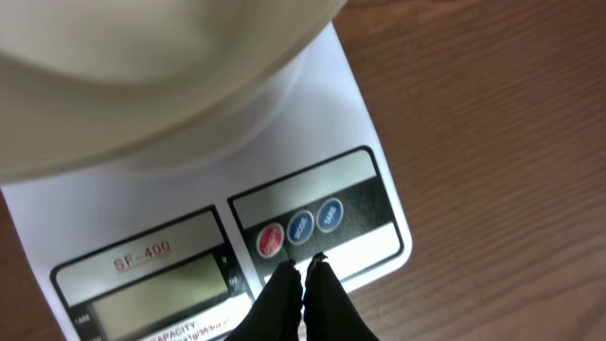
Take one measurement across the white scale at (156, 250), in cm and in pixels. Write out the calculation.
True span ~ 15.0 cm
Edges: (48, 301), (378, 140)
Span in the image = sqrt((378 - 48)**2 + (301 - 140)**2) = 367 px
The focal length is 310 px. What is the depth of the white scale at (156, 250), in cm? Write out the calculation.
Distance = focal length * true span / span in the image = 310 * 15.0 / 367 = 12.7 cm
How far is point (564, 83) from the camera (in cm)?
18.5
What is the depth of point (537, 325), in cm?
17.0
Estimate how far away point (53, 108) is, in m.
0.098
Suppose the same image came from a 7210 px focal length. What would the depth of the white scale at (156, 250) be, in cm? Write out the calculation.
Distance = focal length * true span / span in the image = 7210 * 15.0 / 367 = 294.7 cm
